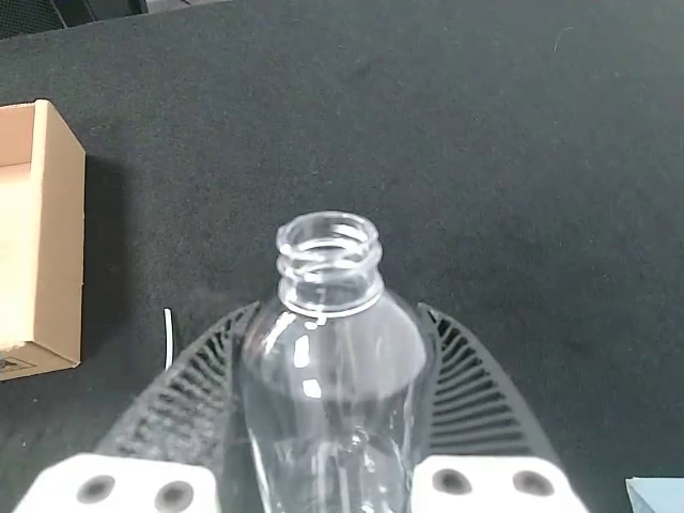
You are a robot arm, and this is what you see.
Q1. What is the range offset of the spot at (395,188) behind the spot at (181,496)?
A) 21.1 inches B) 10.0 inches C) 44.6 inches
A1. B)

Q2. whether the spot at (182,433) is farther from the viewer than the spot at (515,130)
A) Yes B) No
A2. B)

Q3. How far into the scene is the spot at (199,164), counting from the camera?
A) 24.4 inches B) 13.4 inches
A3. B)

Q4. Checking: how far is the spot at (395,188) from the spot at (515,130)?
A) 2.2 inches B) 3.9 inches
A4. B)

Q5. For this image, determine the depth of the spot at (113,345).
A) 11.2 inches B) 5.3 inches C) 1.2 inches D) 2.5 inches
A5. A)

